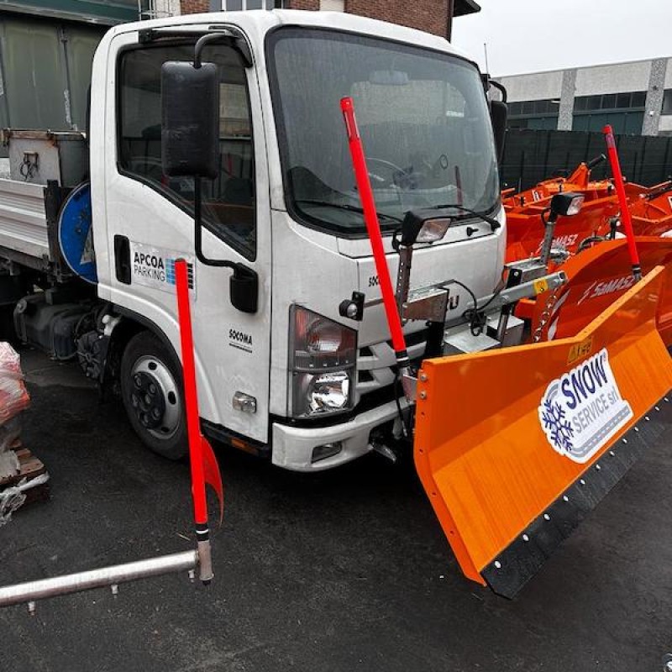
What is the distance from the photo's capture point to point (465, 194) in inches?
140

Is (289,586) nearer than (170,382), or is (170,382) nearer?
(289,586)

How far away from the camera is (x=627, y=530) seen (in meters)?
3.52

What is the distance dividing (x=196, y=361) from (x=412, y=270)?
125cm

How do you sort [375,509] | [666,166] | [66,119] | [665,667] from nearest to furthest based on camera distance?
[665,667]
[375,509]
[66,119]
[666,166]

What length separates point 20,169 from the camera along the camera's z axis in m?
4.70

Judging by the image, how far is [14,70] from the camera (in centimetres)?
1214

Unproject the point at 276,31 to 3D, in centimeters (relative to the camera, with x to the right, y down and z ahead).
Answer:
(-26, -136, 280)

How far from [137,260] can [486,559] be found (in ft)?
8.10

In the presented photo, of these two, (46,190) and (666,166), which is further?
(666,166)

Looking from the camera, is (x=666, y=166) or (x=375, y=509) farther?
(x=666, y=166)

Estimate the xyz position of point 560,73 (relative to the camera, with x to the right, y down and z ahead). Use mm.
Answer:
(17961, -20982, 50188)

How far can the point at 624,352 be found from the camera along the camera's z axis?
3.78m

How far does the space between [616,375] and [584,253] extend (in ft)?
2.48

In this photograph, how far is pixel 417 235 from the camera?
8.20ft

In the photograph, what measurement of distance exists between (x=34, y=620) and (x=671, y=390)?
12.2 feet

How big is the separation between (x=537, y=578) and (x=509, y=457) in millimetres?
787

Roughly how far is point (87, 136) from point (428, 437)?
286cm

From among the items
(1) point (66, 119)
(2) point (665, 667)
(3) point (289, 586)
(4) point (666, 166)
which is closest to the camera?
(2) point (665, 667)

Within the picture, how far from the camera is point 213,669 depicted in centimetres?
252

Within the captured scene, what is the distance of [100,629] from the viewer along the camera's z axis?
2715mm

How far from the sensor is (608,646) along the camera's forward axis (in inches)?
106

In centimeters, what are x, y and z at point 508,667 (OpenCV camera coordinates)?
(70, 135, 256)
